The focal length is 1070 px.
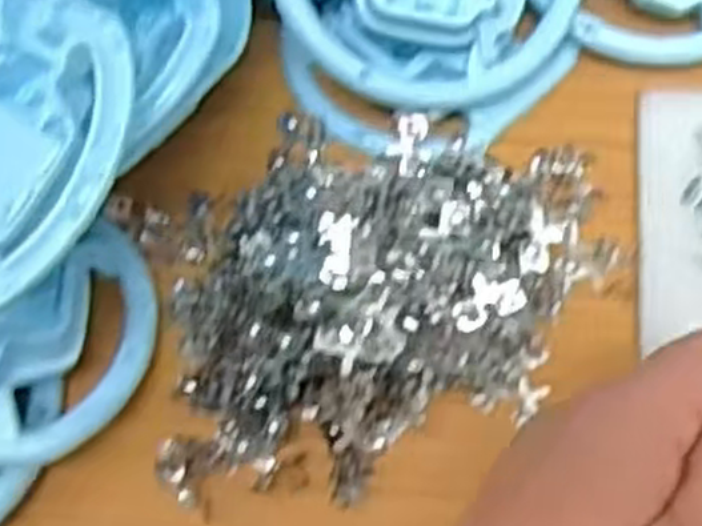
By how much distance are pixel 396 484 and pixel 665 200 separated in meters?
0.12

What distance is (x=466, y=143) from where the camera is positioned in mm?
351

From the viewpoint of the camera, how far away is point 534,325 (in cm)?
33.2

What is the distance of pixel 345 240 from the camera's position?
318mm

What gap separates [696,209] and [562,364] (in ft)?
0.21

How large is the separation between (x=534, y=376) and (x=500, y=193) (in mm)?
58

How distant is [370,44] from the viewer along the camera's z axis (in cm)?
35.7

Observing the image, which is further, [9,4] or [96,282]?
[96,282]

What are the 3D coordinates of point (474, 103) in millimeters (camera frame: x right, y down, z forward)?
(42, -54, 353)

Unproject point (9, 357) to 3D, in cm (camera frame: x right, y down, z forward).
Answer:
(-9.5, 2.6, 31.3)

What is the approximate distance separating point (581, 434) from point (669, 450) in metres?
0.02

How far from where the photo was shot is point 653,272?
0.33m

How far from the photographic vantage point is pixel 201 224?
0.36m

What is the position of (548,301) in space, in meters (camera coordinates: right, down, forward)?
(0.062, 0.012, 0.333)

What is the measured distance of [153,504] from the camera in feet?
1.07

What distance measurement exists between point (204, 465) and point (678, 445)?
14.6 centimetres

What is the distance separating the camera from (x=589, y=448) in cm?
24.0

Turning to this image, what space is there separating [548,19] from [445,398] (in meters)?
0.13

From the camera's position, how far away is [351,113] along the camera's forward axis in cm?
35.7
